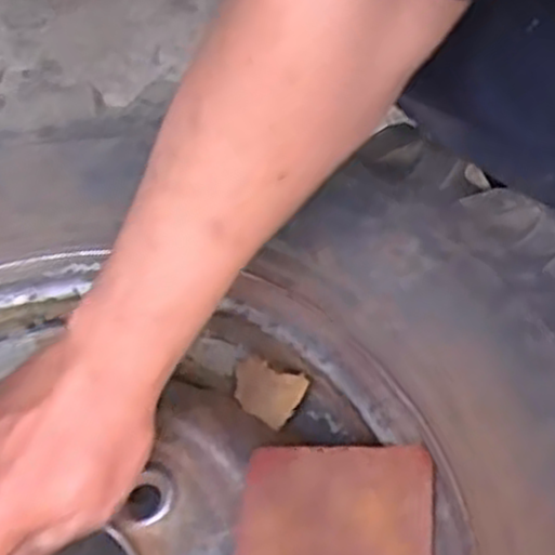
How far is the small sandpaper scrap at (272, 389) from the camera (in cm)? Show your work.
Edges: (235, 370), (305, 397)
Real span ≈ 4.6 cm
Apparent span = √((305 - 235)² + (397 - 370)²) = 75 px
Focal length ≈ 850 px
Distance = focal length × real span / apparent span = 850 × 4.6 / 75 = 52.1 cm
